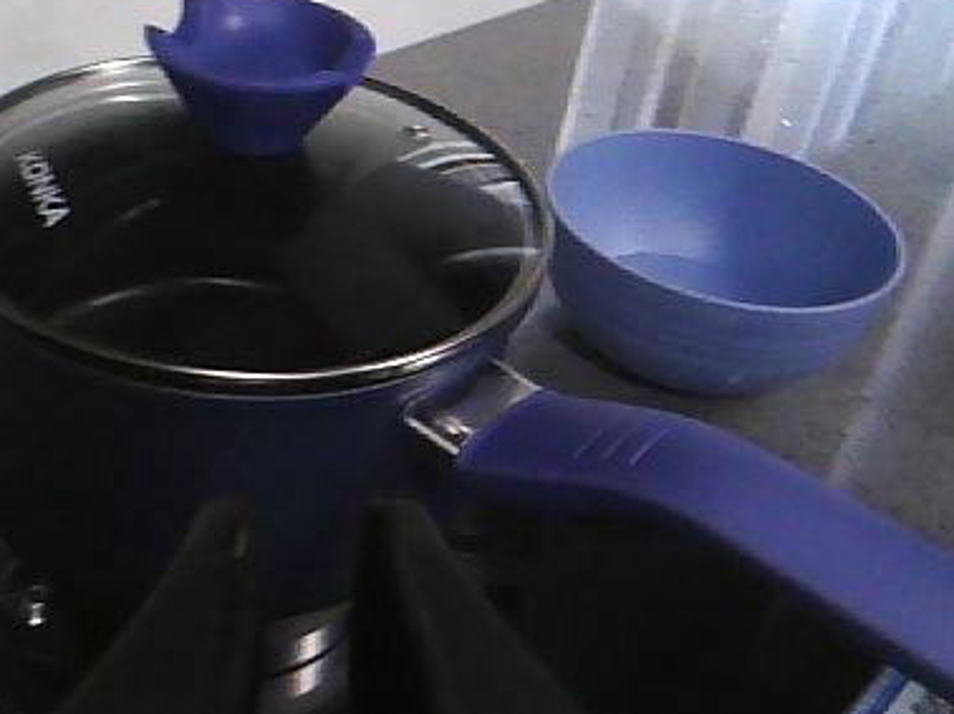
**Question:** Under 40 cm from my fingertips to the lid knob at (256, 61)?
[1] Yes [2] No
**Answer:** 1

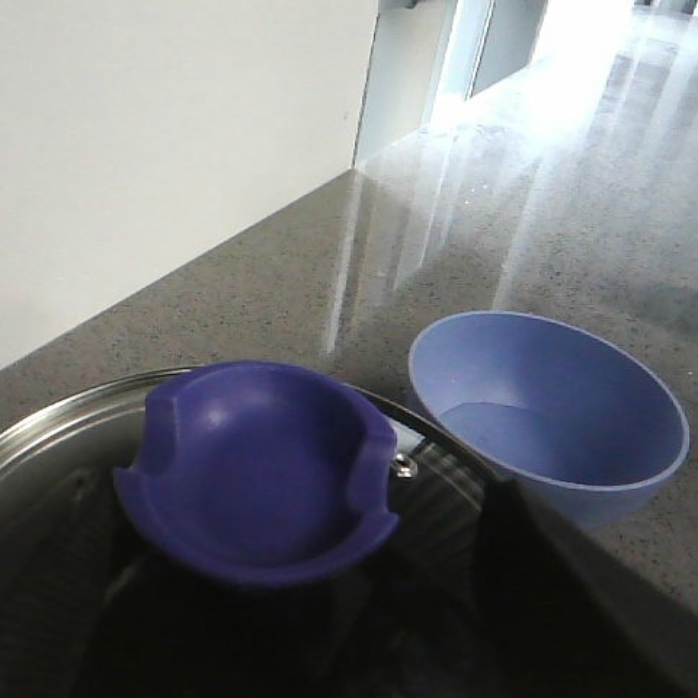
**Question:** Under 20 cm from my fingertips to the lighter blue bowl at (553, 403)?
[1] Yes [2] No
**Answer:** 2

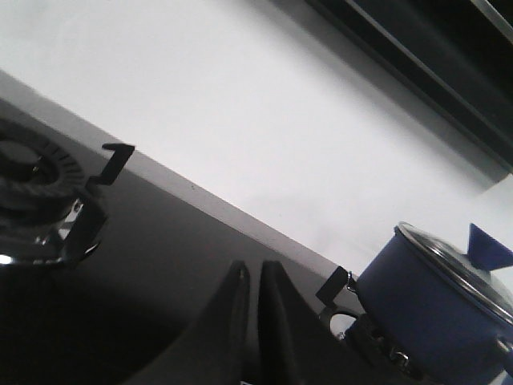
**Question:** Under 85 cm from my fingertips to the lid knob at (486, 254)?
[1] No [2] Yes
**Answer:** 2

